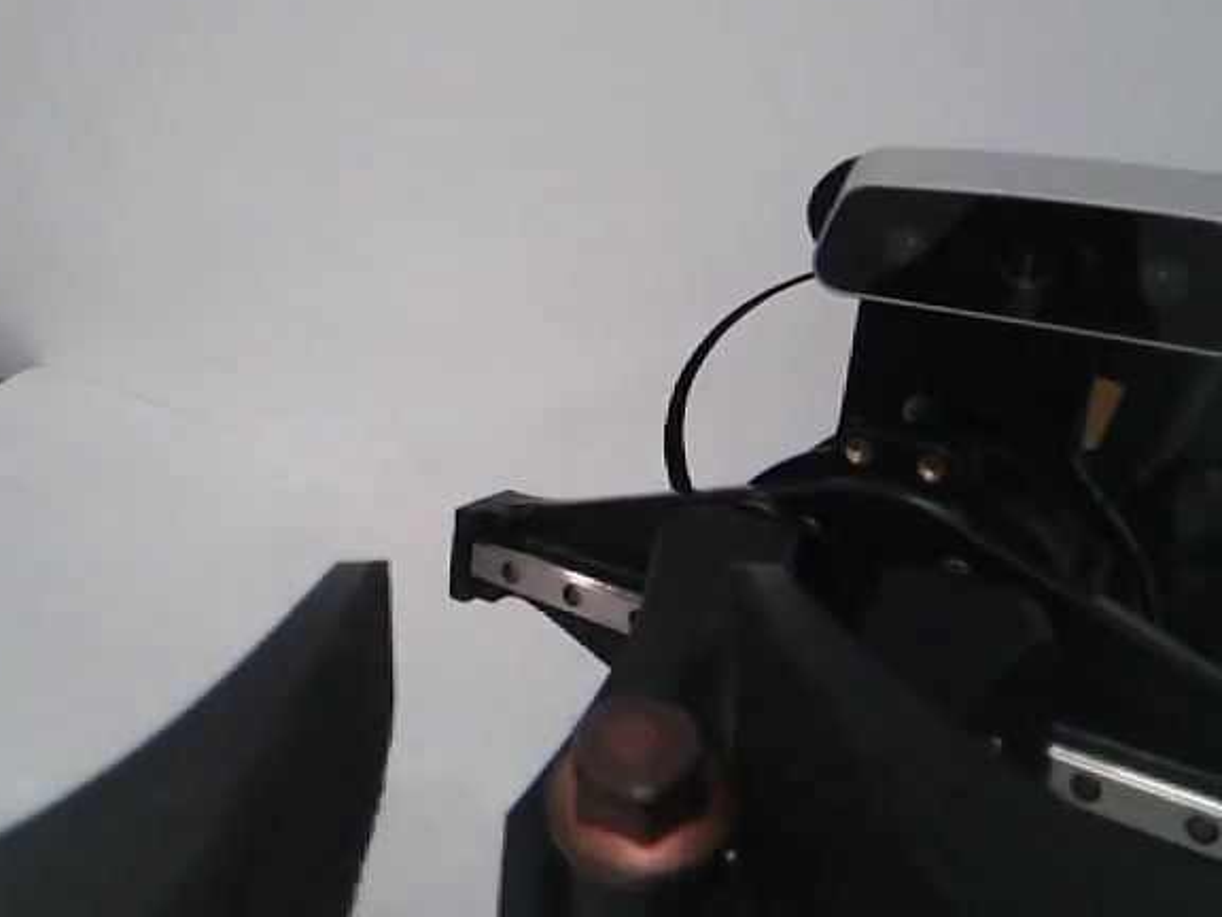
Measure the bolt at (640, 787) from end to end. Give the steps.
Physical span: about 1.4 cm
Endpoints: (640, 697), (640, 841)
Apparent span = 841 - 697 = 144 px
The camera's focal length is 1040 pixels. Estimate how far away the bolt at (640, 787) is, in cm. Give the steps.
Depth = focal length * physical span / apparent span = 1040 * 1.4 / 144 = 10.1 cm
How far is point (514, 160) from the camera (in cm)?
66.1
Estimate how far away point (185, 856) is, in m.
0.06
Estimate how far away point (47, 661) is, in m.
0.52
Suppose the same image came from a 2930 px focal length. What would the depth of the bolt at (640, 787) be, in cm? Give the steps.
Depth = focal length * physical span / apparent span = 2930 * 1.4 / 144 = 28.5 cm
